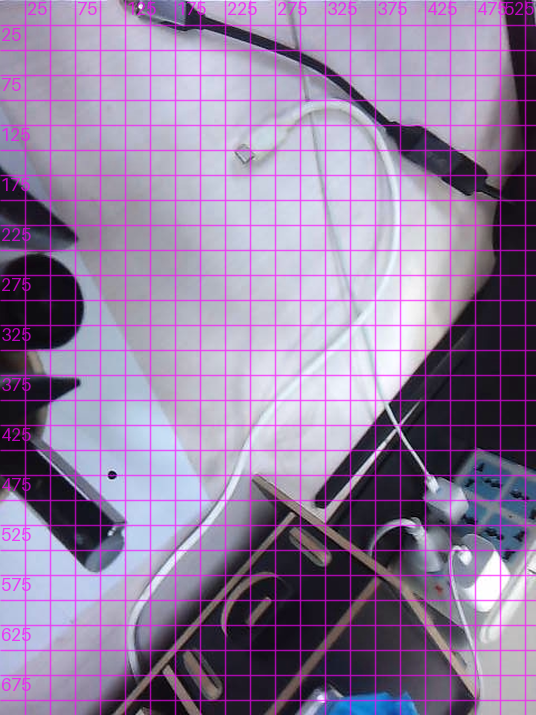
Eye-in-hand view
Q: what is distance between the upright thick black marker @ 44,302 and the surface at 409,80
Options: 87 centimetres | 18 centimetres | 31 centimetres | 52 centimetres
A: 31 centimetres
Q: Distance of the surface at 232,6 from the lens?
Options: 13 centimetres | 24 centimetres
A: 24 centimetres
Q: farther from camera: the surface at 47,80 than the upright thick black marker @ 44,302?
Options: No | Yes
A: Yes
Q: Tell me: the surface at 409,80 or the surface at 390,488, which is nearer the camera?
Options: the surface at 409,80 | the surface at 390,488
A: the surface at 409,80
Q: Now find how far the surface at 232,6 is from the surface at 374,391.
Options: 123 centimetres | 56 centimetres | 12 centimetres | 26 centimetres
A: 26 centimetres
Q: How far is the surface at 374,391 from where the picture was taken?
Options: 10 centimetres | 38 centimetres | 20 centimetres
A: 38 centimetres
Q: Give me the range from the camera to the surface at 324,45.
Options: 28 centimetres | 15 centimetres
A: 28 centimetres
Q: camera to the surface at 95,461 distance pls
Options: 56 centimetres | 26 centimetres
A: 26 centimetres
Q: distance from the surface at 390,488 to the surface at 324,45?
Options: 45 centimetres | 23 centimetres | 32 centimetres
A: 32 centimetres
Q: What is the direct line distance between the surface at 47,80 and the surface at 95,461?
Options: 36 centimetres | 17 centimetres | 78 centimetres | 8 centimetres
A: 17 centimetres
